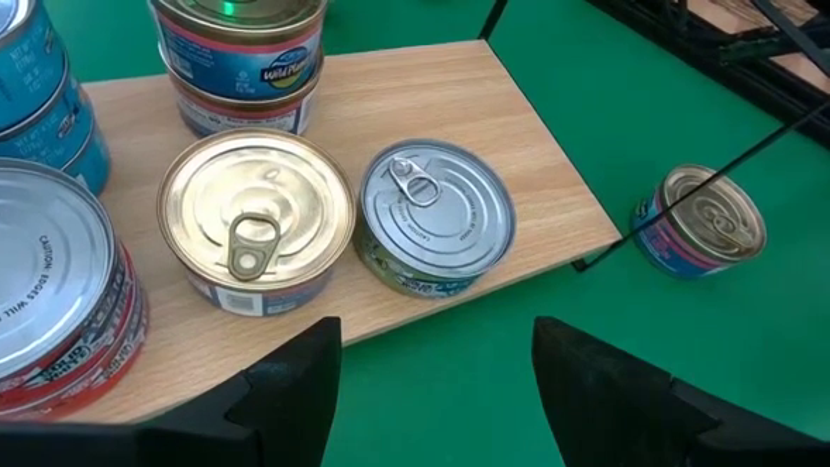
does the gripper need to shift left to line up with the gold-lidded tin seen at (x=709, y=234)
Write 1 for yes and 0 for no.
0
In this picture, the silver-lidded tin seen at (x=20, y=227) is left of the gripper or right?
Left
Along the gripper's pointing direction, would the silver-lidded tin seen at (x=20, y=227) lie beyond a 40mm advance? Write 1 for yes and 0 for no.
1
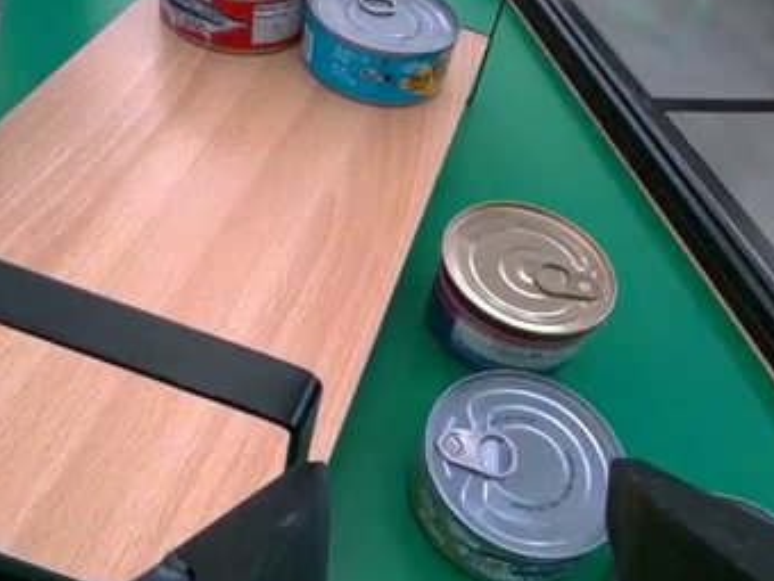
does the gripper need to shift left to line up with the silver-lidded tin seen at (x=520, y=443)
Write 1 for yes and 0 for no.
0
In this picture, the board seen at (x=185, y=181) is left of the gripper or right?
Left
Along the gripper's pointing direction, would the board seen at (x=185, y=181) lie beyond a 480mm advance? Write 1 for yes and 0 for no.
0
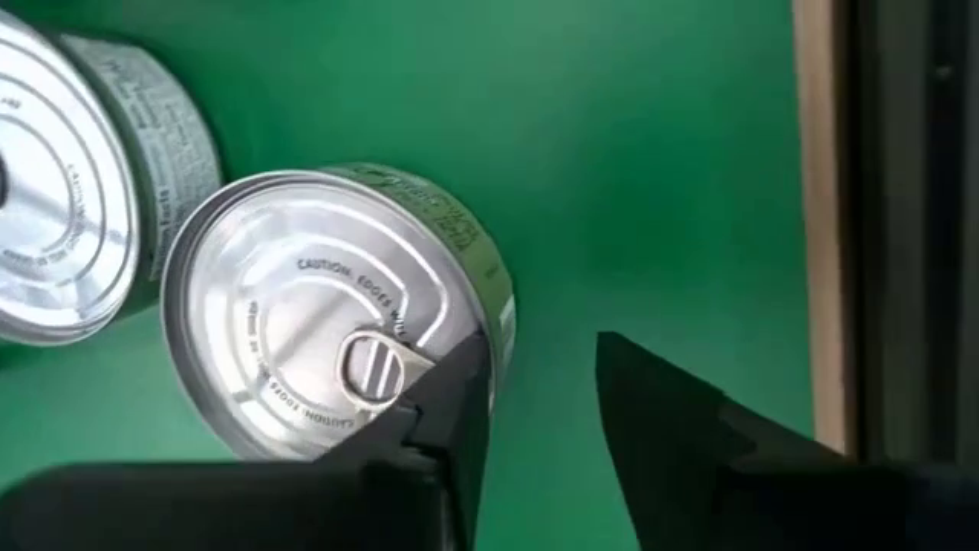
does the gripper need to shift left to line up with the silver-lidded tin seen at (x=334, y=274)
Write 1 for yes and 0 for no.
1
